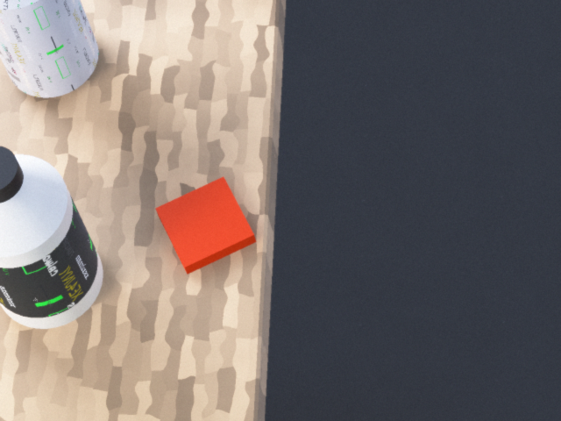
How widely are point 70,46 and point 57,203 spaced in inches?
6.01

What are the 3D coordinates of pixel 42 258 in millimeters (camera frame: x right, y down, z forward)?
(-135, 27, 1063)

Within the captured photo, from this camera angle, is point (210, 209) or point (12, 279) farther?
point (210, 209)

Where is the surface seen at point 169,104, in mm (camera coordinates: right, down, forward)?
(-71, -67, 1198)

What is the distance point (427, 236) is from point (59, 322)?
0.956 m

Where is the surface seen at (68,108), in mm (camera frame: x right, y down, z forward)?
(-136, -66, 1207)

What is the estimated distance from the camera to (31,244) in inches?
41.32

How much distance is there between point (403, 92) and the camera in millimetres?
2130

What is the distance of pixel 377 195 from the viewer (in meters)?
2.070

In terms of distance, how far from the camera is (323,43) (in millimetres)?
2177

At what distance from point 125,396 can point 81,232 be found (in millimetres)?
100

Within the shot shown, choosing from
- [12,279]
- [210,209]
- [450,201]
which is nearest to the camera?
[12,279]

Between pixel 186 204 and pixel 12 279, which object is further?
pixel 186 204

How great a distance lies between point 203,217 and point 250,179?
41 millimetres

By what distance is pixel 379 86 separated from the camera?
84.19 inches

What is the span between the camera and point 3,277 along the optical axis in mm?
1075

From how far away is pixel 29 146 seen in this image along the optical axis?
1197 millimetres

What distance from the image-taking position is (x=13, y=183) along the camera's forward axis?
1.029 metres

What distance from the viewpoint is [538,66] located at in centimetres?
212.3

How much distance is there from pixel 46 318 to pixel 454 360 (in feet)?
2.970

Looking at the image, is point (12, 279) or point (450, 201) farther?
point (450, 201)

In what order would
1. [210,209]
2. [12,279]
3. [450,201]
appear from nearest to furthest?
[12,279] → [210,209] → [450,201]

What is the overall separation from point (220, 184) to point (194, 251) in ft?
0.157
